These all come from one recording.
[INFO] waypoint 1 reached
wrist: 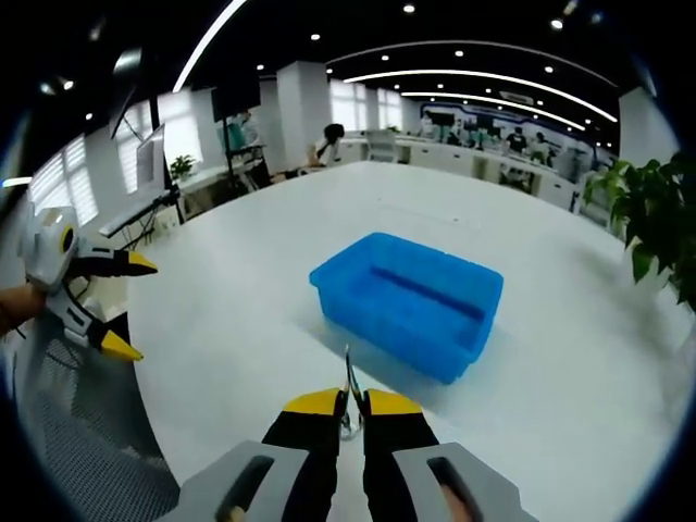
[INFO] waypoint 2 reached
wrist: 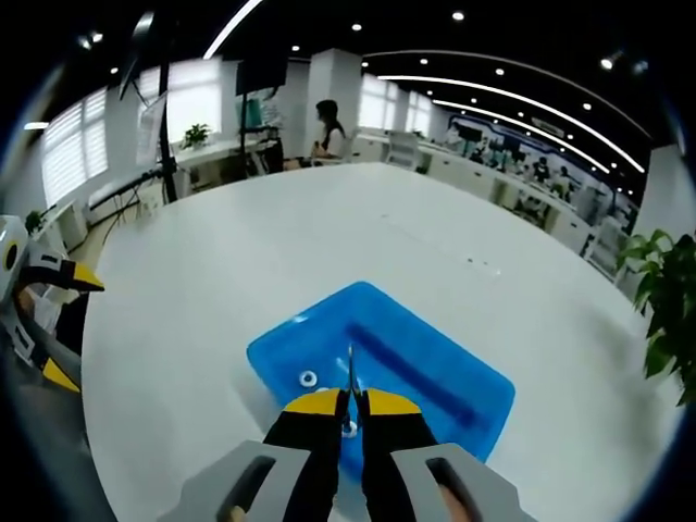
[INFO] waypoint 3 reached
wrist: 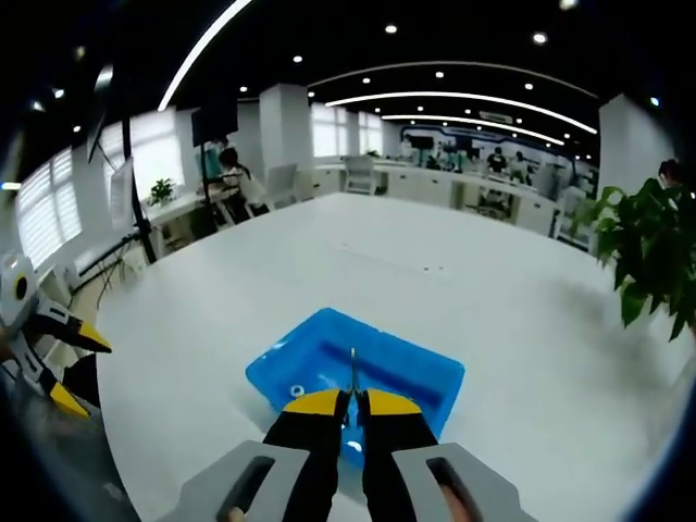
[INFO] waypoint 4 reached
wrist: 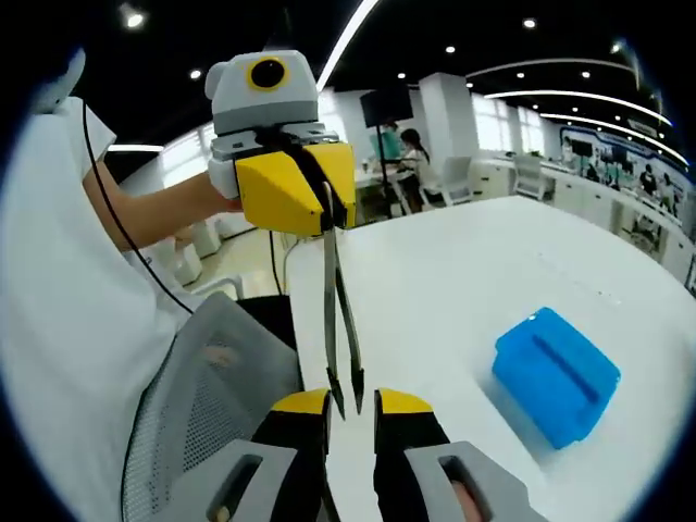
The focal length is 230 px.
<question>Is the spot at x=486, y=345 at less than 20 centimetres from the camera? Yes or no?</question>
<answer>no</answer>
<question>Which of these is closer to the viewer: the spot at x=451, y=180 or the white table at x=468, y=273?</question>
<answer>white table at x=468, y=273</answer>
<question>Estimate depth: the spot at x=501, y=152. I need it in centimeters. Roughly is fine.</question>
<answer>409</answer>
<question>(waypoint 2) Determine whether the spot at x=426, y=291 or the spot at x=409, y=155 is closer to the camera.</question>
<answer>spot at x=426, y=291</answer>
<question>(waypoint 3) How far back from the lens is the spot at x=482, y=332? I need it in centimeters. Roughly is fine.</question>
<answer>28</answer>
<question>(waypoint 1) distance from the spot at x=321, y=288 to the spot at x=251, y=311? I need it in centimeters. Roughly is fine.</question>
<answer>11</answer>
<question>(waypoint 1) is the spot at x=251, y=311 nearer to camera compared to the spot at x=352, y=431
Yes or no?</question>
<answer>no</answer>
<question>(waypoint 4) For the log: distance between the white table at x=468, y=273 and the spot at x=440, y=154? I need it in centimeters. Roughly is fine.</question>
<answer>421</answer>
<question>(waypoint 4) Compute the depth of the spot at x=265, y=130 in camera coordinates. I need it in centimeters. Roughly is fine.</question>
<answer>13</answer>
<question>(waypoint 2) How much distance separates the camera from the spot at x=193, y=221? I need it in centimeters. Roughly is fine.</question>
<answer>40</answer>
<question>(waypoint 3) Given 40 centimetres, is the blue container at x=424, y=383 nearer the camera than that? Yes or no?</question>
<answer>yes</answer>
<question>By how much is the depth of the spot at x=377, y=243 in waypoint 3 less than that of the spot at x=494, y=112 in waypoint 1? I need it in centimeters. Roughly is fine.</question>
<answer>296</answer>
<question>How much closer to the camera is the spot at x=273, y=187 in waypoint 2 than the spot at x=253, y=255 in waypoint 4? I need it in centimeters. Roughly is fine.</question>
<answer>220</answer>
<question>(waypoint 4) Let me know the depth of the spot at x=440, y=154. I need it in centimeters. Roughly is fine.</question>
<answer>365</answer>
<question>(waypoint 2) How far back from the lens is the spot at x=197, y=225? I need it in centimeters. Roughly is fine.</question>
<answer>39</answer>
